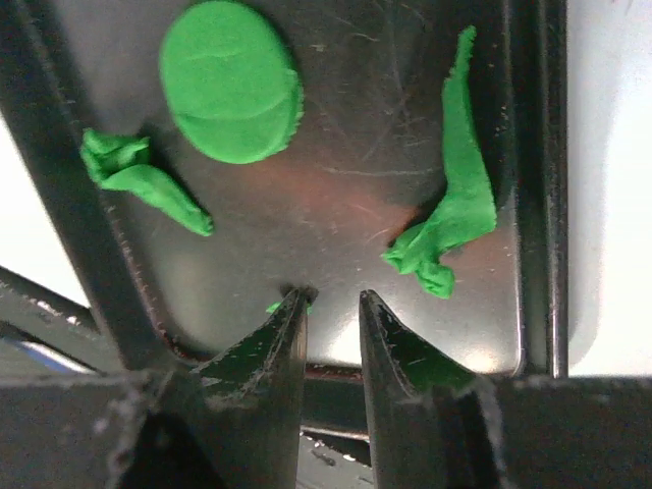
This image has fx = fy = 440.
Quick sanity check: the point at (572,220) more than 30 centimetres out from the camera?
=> No
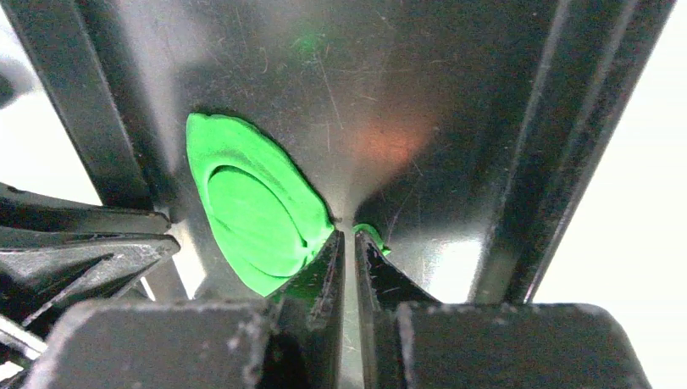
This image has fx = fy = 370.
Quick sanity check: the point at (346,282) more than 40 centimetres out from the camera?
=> No
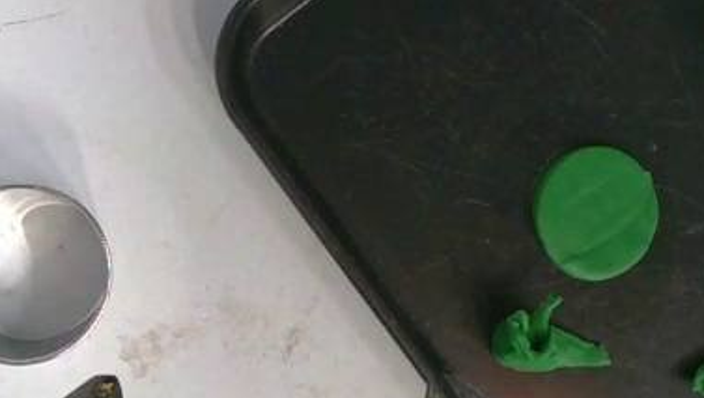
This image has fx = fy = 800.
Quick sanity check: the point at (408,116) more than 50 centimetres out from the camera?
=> No
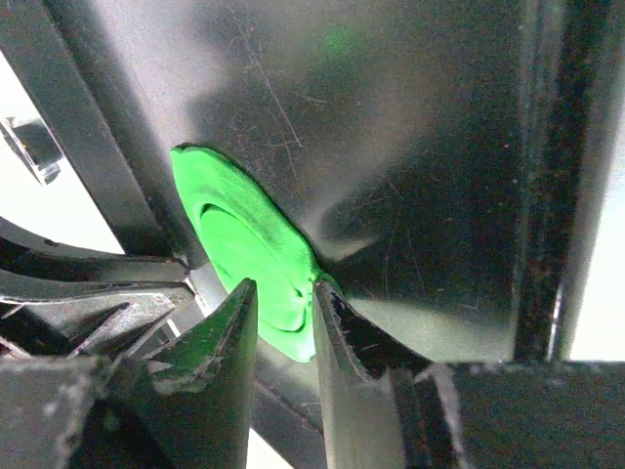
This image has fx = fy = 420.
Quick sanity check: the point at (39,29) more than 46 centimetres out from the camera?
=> No
